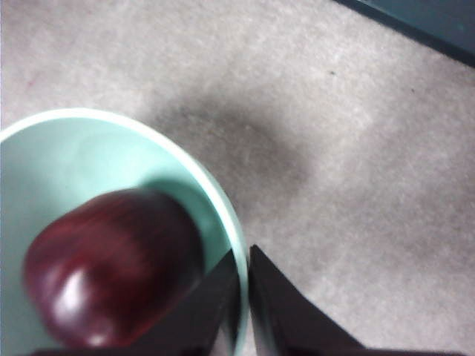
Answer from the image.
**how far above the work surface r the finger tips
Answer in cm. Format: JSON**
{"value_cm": 3.5}

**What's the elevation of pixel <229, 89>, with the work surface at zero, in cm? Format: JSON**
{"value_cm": 0.0}

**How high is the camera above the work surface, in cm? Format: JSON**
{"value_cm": 15.5}

